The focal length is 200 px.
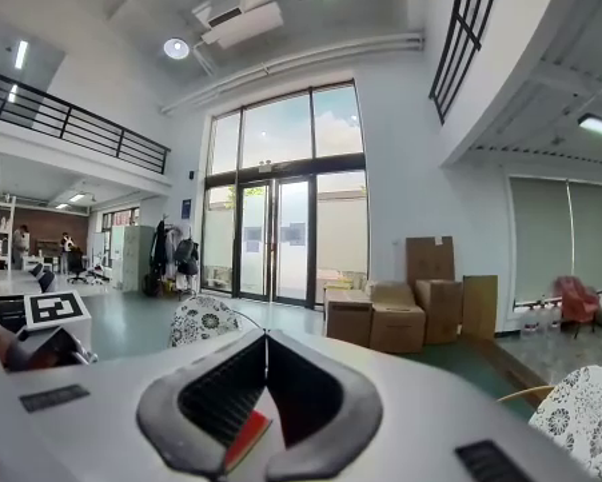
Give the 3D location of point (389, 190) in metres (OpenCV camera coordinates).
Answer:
(1.328, -0.737, 2.907)

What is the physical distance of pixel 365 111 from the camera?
301.4 cm

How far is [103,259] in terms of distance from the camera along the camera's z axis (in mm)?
4400

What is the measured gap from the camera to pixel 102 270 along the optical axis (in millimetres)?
4163

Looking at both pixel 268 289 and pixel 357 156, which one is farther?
pixel 268 289

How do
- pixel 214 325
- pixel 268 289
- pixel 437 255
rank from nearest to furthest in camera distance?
pixel 214 325
pixel 437 255
pixel 268 289

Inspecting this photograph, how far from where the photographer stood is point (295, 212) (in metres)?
3.550

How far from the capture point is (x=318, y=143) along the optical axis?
11.345 feet

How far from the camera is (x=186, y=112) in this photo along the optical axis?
12.877ft

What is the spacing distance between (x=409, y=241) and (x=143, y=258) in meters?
5.087

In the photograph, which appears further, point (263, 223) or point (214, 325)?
point (263, 223)

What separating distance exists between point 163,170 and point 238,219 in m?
2.387

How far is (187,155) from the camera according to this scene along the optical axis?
3.838m

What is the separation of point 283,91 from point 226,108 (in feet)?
4.529

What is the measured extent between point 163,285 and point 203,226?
1.479 meters

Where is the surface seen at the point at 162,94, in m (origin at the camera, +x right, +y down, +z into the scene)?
(-3.300, -3.640, 3.504)

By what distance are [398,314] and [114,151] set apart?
536.7cm

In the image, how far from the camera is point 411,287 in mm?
2523

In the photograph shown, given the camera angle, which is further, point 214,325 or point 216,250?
point 216,250

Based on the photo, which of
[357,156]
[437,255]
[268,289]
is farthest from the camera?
[268,289]

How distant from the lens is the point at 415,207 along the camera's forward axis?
2793 mm

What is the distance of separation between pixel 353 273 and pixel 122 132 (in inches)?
205.70

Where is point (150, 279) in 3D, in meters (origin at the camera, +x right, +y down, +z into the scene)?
(-2.797, 0.776, 3.132)
